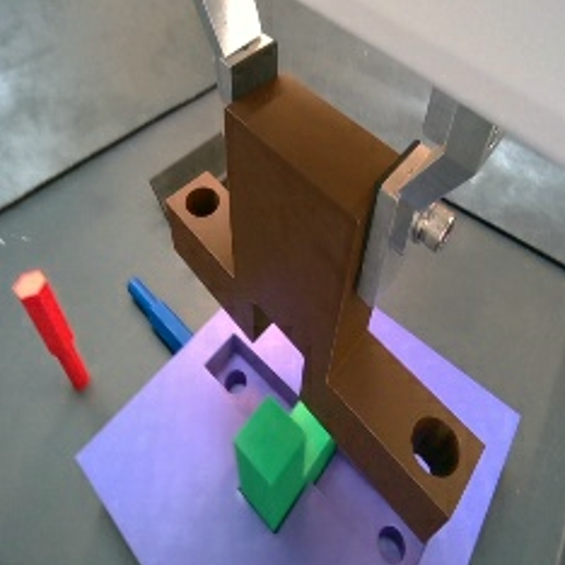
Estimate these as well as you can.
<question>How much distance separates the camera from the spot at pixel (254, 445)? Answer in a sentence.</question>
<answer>Along the camera's viewing axis, the spot at pixel (254, 445) is 21 cm out.</answer>
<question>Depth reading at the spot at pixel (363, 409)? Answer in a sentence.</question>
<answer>The z-distance from the camera to the spot at pixel (363, 409) is 17 cm.</answer>
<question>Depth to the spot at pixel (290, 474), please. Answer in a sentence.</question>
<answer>The estimated depth of the spot at pixel (290, 474) from the camera is 22 cm.</answer>
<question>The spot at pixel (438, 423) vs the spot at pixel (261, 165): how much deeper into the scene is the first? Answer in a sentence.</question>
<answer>In this image, the spot at pixel (438, 423) is behind the spot at pixel (261, 165) by roughly 3 cm.</answer>
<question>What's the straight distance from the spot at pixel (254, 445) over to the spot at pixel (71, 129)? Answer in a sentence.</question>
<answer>From the spot at pixel (254, 445) to the spot at pixel (71, 129) it is 50 cm.</answer>
